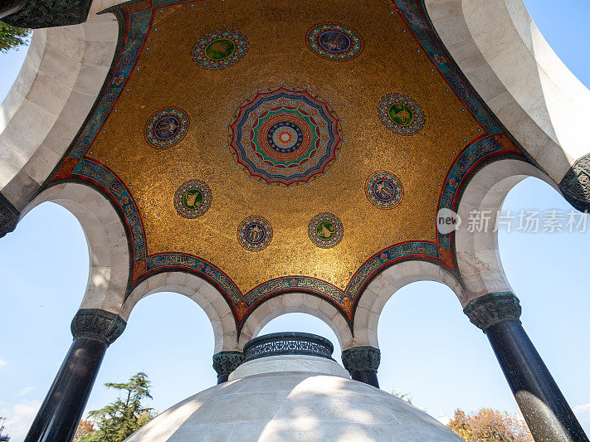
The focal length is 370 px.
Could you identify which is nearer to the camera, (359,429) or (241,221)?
(359,429)

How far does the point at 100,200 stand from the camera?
6.20 metres

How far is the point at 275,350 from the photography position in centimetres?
418

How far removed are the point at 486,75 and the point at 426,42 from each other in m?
1.12

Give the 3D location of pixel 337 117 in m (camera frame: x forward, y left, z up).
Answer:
(6.93, -0.80, 1.96)

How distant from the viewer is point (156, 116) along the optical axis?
20.4 ft

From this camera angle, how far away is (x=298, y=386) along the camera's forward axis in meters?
2.77

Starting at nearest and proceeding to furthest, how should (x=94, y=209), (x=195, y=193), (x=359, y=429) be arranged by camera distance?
(x=359, y=429) → (x=94, y=209) → (x=195, y=193)

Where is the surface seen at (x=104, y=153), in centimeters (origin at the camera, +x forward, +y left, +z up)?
(589, 311, 109)

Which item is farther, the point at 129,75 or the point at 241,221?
the point at 241,221

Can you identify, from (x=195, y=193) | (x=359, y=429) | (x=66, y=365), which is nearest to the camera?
(x=359, y=429)

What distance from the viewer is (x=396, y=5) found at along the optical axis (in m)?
4.94

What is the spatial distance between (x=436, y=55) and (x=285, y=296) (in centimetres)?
557

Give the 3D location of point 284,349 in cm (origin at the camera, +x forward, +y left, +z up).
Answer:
(417, 12, -147)

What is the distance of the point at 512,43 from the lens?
4.25 m

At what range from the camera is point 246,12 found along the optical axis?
539 cm

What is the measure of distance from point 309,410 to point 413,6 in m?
4.86

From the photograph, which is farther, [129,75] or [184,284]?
[184,284]

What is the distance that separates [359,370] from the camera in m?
7.12

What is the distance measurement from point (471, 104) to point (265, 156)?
385 cm

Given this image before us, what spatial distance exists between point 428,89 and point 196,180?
4.55m

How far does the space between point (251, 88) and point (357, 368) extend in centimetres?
568

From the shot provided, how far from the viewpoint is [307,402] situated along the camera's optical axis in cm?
241
